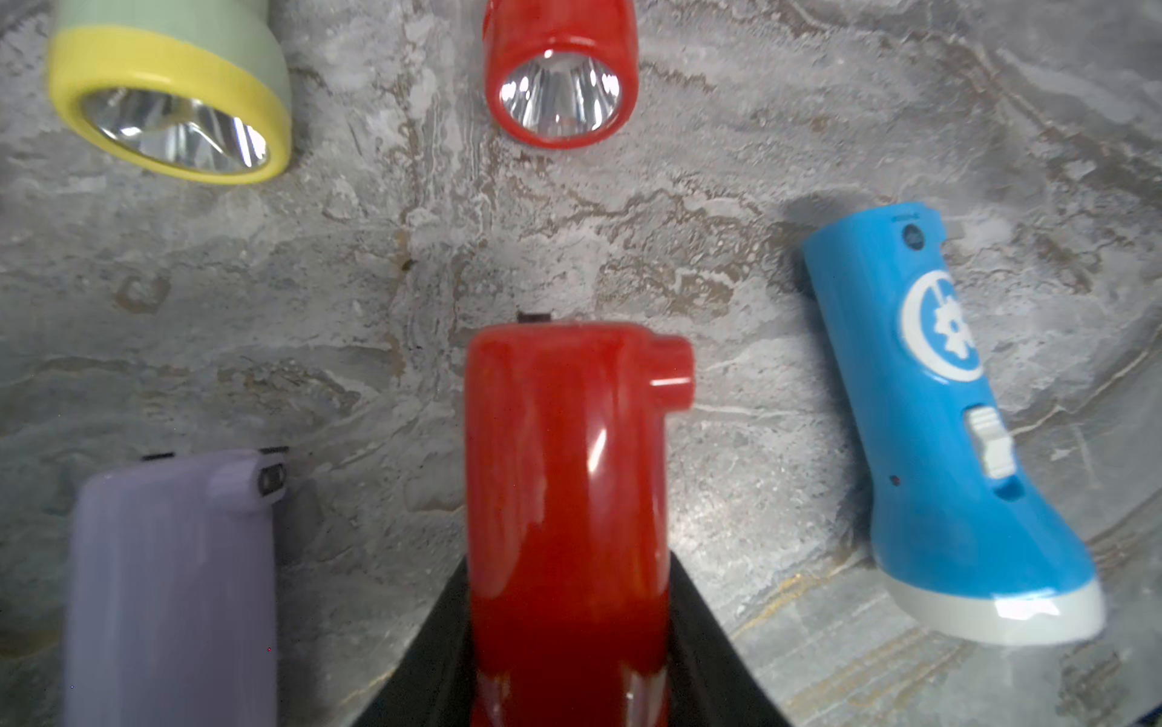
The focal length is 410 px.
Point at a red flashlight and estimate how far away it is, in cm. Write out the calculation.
Position in the image: (558, 46)
Endpoints: (485, 74), (637, 74)
Size in the image = 637 - 485 = 152 px
Actual size ≈ 4.2 cm
Distance from the camera = focal length * actual size / size in the image = 410 * 4.2 / 152 = 11.3 cm
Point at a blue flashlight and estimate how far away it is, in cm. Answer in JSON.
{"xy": [982, 558], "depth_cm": 10.7}
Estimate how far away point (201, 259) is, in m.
0.125
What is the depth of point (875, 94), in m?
0.161
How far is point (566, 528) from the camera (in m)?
0.065
